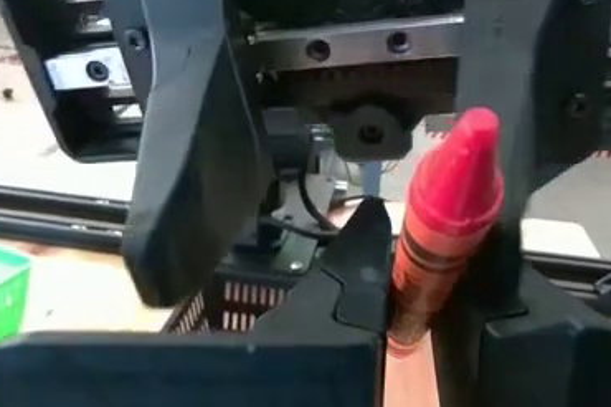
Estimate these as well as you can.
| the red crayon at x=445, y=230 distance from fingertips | 48 millimetres. |
